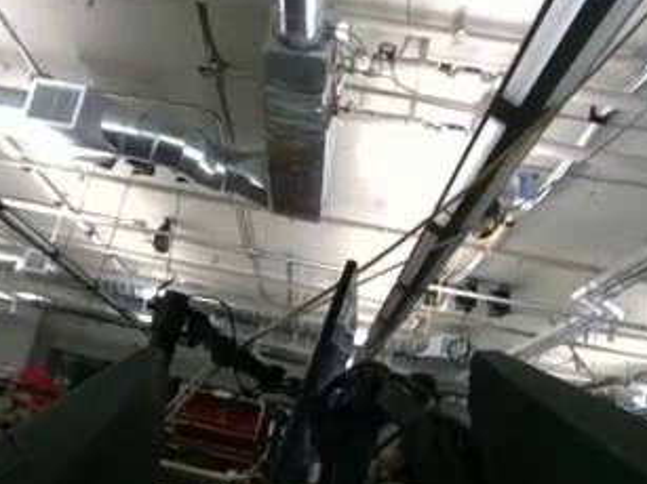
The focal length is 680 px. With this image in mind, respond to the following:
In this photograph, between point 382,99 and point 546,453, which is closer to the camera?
point 546,453

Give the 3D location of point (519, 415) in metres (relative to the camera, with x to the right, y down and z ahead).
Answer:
(0.025, 0.023, 0.090)

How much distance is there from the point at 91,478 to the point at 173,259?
5.097 metres

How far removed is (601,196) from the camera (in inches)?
134.70

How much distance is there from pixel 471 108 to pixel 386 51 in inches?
18.75

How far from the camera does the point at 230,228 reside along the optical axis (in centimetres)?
478.0

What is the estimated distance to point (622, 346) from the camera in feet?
15.618

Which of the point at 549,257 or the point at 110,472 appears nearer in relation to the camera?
the point at 110,472

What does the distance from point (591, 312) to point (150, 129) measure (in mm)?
2850

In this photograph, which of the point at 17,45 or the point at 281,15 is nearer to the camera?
the point at 281,15

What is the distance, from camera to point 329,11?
104.56 inches

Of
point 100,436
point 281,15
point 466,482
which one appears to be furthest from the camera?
point 281,15

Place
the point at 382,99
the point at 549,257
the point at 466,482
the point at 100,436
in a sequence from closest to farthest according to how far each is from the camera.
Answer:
the point at 100,436 < the point at 466,482 < the point at 382,99 < the point at 549,257

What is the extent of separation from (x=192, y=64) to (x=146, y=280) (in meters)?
2.238

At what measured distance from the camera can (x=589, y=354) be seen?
4.911m

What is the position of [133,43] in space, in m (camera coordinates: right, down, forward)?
(-0.866, -0.902, 3.049)

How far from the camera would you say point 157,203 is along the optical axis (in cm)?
470.1

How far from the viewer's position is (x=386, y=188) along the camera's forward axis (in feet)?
12.488

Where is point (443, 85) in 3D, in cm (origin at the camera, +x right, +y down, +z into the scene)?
(49.0, -65.2, 292.3)

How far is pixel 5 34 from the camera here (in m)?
3.118

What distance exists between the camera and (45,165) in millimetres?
4289

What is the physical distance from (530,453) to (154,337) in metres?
1.059

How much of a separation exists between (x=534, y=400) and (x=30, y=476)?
0.060 metres
